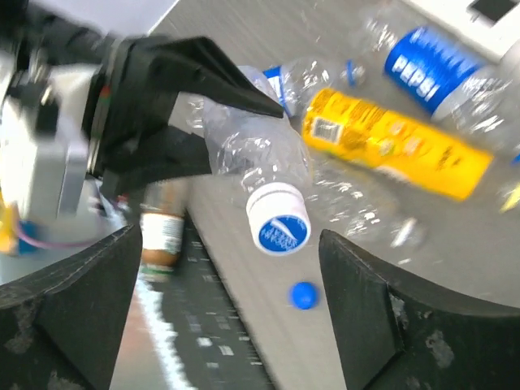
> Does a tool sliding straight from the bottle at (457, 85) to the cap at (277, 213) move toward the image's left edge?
Yes
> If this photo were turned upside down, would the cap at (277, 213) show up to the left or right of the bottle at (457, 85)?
Right
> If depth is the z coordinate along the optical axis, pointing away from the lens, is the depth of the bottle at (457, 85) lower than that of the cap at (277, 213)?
No
